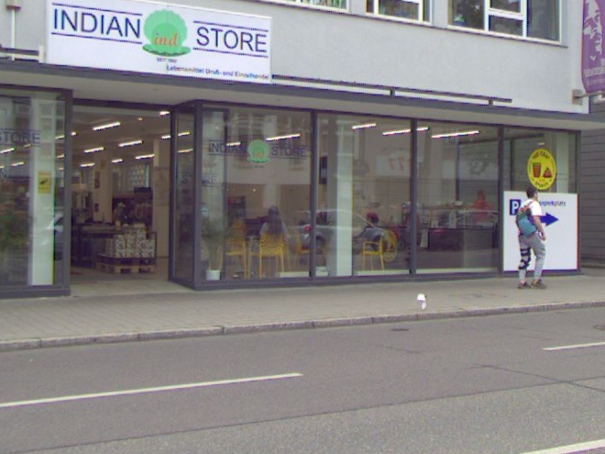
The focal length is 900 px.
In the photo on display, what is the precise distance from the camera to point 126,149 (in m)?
30.1

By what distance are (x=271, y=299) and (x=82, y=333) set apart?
3296 mm

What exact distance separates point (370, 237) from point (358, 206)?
10.7ft

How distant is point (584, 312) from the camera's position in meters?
12.1

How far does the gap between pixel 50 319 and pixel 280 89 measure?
18.1 ft

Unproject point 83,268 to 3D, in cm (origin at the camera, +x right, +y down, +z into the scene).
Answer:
(-394, 71, 1627)

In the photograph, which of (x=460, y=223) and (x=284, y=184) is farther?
(x=284, y=184)

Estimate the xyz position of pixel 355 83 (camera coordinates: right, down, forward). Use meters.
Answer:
(0.93, -2.47, 15.97)

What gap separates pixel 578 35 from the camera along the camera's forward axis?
18335 mm

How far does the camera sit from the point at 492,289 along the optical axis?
1455 cm

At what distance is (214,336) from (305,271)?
5.79 metres

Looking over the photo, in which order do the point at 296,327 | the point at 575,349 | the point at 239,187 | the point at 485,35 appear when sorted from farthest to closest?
the point at 239,187
the point at 485,35
the point at 296,327
the point at 575,349

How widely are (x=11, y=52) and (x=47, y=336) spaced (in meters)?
4.84

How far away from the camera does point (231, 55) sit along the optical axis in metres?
13.6

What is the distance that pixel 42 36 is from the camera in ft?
39.6

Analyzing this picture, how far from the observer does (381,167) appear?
21.5 meters

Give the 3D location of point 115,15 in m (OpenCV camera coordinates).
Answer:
(-2.65, -2.87, 12.59)

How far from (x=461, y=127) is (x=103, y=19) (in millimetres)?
11126

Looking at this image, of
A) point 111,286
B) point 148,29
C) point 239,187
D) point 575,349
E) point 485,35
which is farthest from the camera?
point 239,187

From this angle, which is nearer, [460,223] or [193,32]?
[193,32]

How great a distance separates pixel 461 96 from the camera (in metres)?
15.8

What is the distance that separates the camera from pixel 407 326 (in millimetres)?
10647

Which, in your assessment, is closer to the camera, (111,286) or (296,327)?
(296,327)
